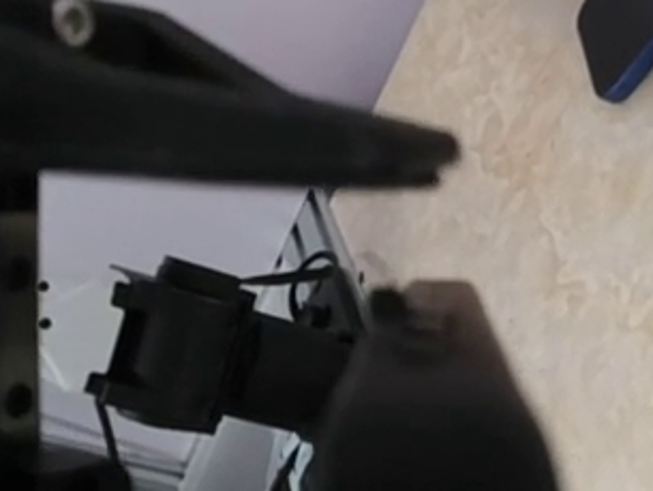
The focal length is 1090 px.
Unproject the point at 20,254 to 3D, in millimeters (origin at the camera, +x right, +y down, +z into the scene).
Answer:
(-48, 1, 169)

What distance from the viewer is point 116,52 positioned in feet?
0.48

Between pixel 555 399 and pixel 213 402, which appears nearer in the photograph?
pixel 555 399

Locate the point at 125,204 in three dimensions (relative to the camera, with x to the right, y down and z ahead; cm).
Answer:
(-15.1, -3.1, 82.0)

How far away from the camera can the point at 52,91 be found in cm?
10.3

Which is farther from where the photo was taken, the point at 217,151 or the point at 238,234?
the point at 238,234

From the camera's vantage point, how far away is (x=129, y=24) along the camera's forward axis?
5.73 inches

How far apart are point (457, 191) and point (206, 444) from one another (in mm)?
382

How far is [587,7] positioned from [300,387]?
258 mm

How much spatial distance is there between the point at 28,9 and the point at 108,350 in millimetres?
422

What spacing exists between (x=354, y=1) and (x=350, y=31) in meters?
0.02

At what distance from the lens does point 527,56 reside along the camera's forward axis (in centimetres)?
55.3

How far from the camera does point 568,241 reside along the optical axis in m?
0.46

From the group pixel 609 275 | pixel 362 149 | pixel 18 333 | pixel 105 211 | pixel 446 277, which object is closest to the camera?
pixel 362 149

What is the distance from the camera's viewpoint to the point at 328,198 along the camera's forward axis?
78.1cm

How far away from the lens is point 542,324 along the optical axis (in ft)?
1.51

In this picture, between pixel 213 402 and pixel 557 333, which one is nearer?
pixel 557 333

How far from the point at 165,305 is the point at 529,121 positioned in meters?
0.20

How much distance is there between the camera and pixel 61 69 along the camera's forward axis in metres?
0.10

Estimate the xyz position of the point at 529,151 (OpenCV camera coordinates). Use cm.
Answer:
(9.7, -4.6, 51.9)

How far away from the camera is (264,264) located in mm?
863

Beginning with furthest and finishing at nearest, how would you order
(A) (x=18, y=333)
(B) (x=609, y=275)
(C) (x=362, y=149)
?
(B) (x=609, y=275), (A) (x=18, y=333), (C) (x=362, y=149)

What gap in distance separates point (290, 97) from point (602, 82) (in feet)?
1.25
